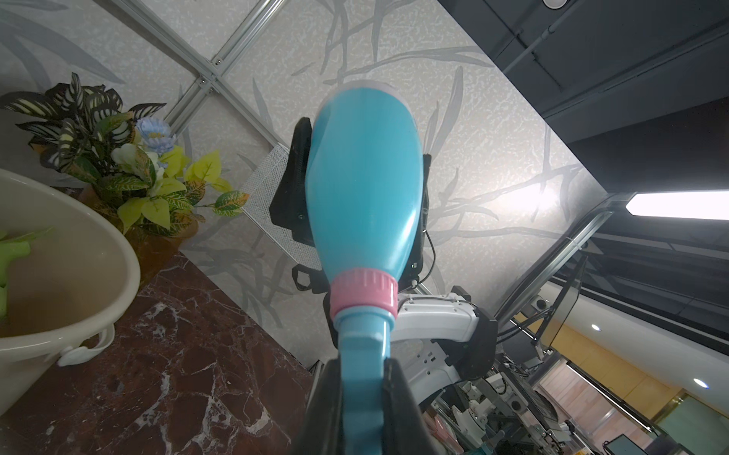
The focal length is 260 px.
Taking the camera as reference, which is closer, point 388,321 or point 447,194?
point 388,321

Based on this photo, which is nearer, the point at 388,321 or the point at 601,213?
the point at 388,321

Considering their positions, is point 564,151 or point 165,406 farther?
point 564,151

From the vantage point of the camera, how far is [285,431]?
52.3 cm

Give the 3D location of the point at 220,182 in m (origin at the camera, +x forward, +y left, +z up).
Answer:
(0.564, 0.318, 0.093)

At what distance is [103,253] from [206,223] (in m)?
0.466

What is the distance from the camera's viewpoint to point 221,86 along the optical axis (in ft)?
2.249

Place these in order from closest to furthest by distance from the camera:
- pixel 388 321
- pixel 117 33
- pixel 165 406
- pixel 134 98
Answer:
pixel 388 321 → pixel 165 406 → pixel 117 33 → pixel 134 98

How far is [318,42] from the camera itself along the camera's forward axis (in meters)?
0.709

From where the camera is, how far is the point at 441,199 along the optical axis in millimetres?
755

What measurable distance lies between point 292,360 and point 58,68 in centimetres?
73.7

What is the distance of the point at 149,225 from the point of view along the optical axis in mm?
403

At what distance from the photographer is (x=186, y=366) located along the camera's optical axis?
46.6 cm

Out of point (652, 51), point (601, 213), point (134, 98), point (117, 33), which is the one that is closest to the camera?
point (117, 33)

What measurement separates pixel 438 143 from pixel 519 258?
0.405 m

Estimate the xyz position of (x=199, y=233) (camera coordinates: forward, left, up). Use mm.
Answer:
(753, 487, -16)

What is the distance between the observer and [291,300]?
77.8cm

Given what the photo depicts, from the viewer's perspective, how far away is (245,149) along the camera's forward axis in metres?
0.734

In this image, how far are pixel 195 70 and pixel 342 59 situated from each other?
387mm

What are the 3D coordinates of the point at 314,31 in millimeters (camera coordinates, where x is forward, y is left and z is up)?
(705, 138, 508)

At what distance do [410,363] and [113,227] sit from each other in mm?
488

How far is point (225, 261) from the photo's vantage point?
762 mm

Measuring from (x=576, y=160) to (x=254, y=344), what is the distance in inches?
39.66
